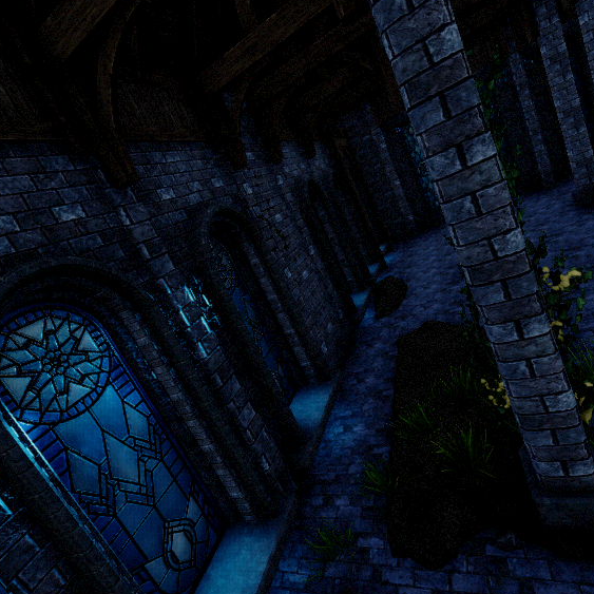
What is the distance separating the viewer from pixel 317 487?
5.57 m

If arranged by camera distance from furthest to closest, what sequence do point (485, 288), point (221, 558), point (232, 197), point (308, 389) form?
point (308, 389)
point (232, 197)
point (221, 558)
point (485, 288)

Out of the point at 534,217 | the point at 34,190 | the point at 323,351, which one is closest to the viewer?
the point at 34,190

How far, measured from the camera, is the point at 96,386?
3.66m

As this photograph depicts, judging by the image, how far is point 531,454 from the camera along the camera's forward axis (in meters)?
3.52

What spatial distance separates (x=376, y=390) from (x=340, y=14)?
251 inches

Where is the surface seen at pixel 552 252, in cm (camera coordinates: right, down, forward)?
(702, -123, 947)

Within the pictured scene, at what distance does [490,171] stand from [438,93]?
0.71 metres

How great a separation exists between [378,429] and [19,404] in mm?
5253

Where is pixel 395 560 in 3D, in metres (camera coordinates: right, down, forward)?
(1.15, 3.10, 4.10)

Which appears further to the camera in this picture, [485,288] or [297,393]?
[297,393]

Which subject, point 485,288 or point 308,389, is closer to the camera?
point 485,288

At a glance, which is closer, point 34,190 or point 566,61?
point 34,190

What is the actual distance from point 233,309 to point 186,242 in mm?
1221

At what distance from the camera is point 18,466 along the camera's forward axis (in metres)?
2.41

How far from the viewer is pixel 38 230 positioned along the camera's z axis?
10.5 feet

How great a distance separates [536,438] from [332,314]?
19.2ft

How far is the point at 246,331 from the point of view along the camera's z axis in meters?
5.13

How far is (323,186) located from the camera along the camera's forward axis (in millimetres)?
11632

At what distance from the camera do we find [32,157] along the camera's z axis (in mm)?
3322

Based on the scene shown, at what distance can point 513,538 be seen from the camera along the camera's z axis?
3743mm

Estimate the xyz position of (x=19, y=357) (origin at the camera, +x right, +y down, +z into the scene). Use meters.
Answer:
(-2.62, 0.56, 3.12)

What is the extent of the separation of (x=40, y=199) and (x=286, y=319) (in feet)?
14.5
